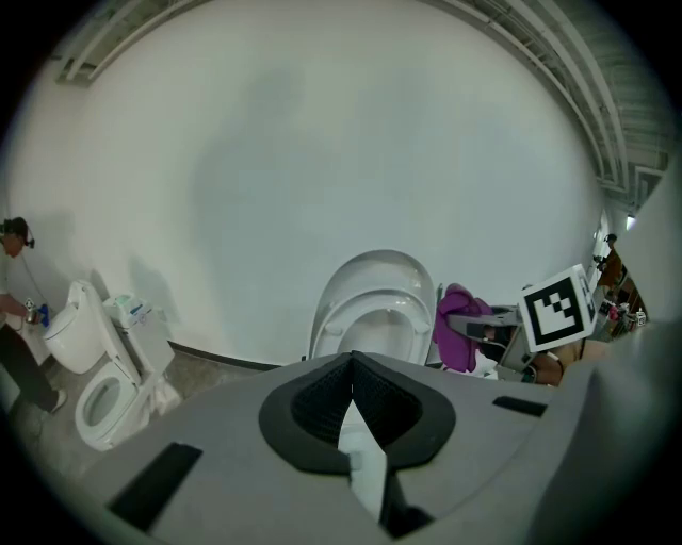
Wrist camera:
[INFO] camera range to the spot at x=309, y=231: 698 mm
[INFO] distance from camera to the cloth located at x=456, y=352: 207 mm
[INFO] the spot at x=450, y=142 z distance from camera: 574 mm
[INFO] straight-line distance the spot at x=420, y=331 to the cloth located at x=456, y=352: 270 mm
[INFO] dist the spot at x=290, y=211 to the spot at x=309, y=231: 123 mm
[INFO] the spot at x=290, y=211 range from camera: 659 mm
